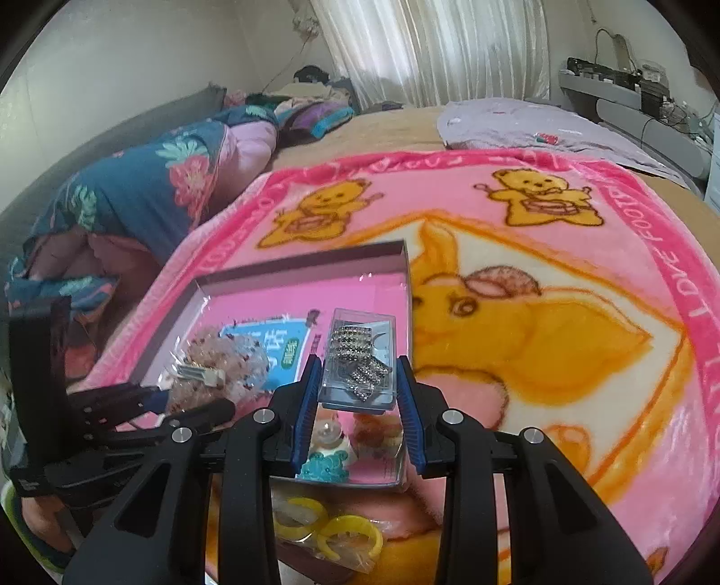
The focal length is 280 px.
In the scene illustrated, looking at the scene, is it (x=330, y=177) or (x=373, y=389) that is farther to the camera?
(x=330, y=177)

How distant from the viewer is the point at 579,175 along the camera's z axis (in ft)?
1.20

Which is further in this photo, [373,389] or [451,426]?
[373,389]

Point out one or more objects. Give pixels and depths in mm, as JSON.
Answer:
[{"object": "bag", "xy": [324, 531], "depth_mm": 114}, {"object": "pink bear blanket", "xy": [540, 315], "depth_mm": 208}]

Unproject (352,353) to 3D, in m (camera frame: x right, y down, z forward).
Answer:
(-0.002, 0.025, 0.118)

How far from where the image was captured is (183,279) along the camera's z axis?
0.44 meters

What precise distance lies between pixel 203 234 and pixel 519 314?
0.56 metres

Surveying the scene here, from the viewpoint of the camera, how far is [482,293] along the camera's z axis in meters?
0.25

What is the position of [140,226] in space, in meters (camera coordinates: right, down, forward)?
(-0.415, -0.132, 0.396)

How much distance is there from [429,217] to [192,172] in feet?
1.61

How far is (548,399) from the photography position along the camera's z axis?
0.16 m

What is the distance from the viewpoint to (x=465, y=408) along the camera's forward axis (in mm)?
177

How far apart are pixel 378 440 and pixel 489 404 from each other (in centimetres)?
8.4

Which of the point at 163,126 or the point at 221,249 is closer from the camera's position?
the point at 221,249

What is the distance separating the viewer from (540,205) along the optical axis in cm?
32.4

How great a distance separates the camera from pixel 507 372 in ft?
0.60

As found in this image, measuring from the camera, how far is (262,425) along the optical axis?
0.07 m

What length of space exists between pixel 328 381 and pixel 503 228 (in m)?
0.30
